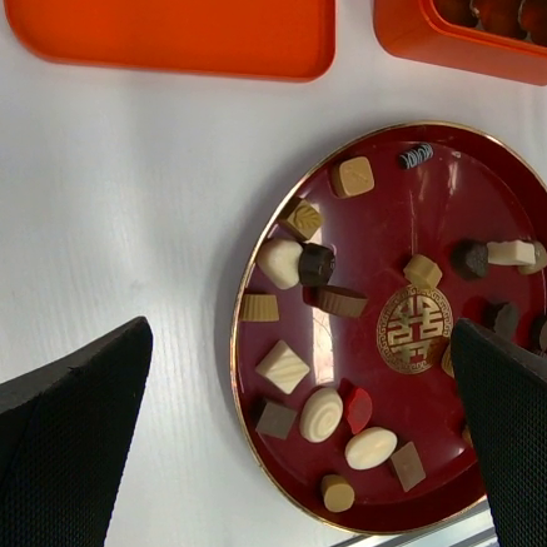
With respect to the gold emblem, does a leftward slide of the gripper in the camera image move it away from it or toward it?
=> Away from it.
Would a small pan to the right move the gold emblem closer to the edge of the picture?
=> No.
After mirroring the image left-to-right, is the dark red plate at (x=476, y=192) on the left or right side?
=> Left.
